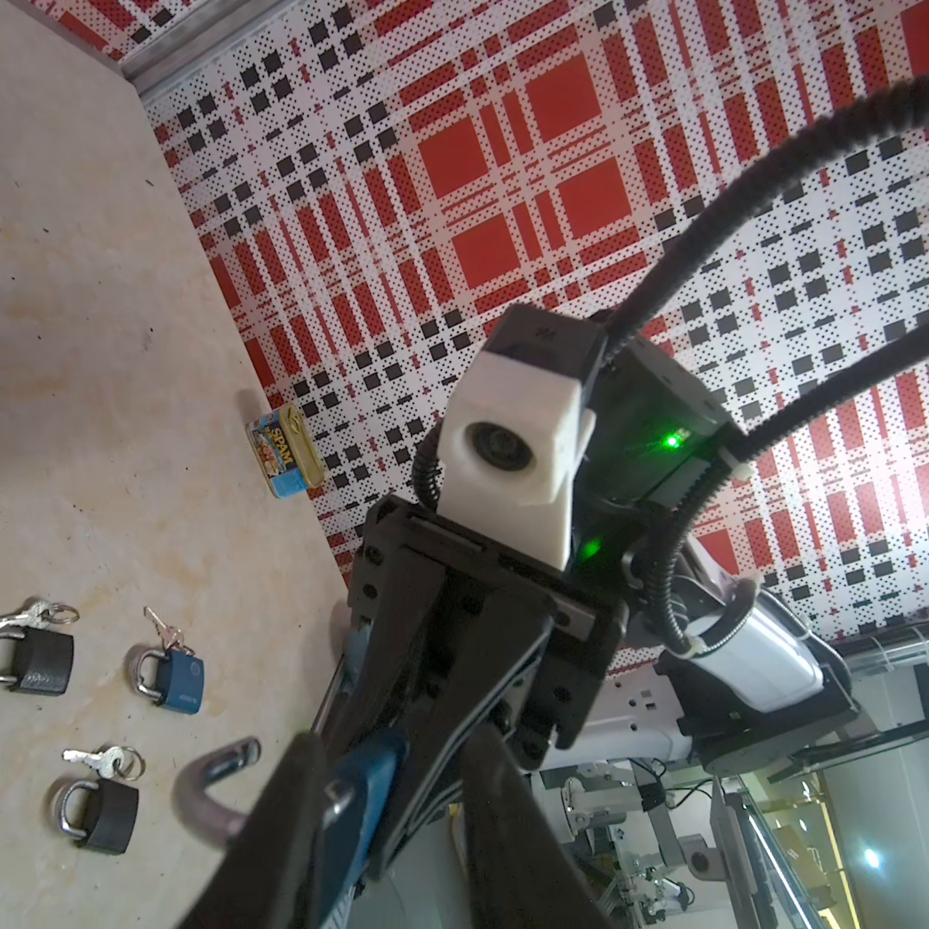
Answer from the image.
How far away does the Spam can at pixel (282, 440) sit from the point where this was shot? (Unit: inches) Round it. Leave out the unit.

24

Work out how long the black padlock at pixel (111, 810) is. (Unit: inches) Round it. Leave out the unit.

2

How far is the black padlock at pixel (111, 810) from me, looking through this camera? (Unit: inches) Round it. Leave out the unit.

12

